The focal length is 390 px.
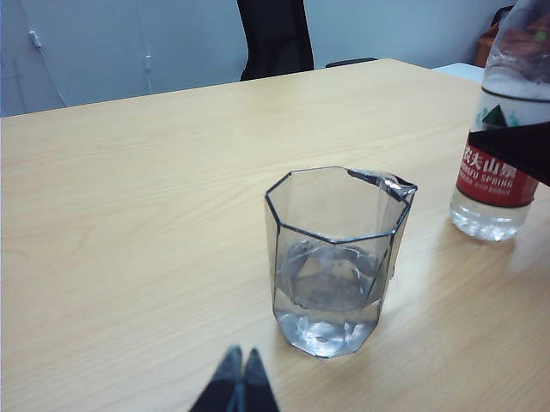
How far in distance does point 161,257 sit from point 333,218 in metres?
0.158

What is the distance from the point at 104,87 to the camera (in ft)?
5.498

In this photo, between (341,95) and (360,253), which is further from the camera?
(341,95)

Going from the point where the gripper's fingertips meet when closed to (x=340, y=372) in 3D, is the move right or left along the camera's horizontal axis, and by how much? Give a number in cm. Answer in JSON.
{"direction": "right", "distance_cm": 4.6}

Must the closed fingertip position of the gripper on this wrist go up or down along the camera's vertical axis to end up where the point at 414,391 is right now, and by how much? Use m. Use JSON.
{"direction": "down", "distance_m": 0.072}

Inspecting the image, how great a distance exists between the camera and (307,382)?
9.36 inches

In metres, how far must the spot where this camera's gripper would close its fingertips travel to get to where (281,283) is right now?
0.130

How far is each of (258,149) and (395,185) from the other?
0.302 m

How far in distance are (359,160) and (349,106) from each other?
0.199 m

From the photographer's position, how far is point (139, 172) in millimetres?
456

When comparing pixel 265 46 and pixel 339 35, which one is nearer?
pixel 265 46

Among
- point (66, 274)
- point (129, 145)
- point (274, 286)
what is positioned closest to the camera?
point (274, 286)

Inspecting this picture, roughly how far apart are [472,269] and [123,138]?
45.4 centimetres

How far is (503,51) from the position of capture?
0.285 m

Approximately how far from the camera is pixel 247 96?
0.699 m

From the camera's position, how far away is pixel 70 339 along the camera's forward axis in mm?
262

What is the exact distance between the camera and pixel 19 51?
147.0cm

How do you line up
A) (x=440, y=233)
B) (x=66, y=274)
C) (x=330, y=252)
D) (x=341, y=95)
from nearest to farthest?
(x=330, y=252)
(x=66, y=274)
(x=440, y=233)
(x=341, y=95)

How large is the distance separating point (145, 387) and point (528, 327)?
25.8cm

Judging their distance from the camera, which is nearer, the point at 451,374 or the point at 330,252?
the point at 330,252

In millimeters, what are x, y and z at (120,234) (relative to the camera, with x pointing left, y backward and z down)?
(147, -356, 25)

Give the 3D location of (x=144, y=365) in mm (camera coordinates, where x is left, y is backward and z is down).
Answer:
(86, -247, 100)

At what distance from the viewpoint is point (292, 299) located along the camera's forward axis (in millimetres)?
226

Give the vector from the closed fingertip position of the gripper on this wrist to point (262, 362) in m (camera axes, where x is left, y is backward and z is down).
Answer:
(0.003, -0.154, 0.061)

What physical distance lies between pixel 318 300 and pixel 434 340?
0.101m

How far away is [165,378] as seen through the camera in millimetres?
239

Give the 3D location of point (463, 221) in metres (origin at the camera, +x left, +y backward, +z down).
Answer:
(-0.166, -0.358, 0.014)
